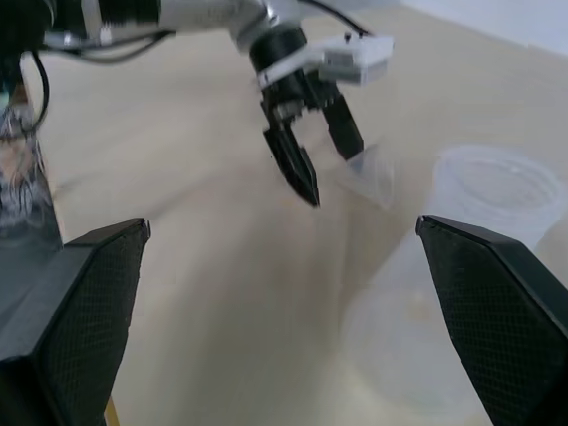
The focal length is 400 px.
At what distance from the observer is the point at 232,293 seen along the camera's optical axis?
0.860 ft

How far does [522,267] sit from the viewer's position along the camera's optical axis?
70 millimetres

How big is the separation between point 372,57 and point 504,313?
0.781ft

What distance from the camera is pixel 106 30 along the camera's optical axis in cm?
25.6

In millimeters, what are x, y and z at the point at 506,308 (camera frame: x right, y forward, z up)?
(38, 69, -16)

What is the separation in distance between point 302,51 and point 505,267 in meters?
0.250

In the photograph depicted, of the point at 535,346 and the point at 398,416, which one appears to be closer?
the point at 535,346

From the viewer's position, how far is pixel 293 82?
0.937 feet

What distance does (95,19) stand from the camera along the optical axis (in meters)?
0.244

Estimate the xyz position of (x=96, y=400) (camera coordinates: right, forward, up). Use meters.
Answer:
(-0.034, 0.070, -0.034)

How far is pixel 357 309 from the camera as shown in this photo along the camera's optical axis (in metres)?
0.253

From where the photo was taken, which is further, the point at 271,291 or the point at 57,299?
the point at 271,291

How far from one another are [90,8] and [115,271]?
0.750 feet

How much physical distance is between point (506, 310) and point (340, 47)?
24.4cm

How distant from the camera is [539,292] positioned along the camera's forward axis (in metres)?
0.065

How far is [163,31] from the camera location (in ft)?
0.912

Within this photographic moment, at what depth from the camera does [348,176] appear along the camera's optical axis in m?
0.353

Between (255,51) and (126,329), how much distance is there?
0.831ft

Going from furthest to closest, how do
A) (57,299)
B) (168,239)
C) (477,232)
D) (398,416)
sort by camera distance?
(168,239), (398,416), (477,232), (57,299)

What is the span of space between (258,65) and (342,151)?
112mm

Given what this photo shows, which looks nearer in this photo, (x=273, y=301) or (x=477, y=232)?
(x=477, y=232)

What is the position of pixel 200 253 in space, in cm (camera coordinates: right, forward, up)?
(-6.1, 28.9, -3.0)

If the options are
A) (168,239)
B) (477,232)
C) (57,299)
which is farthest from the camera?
(168,239)
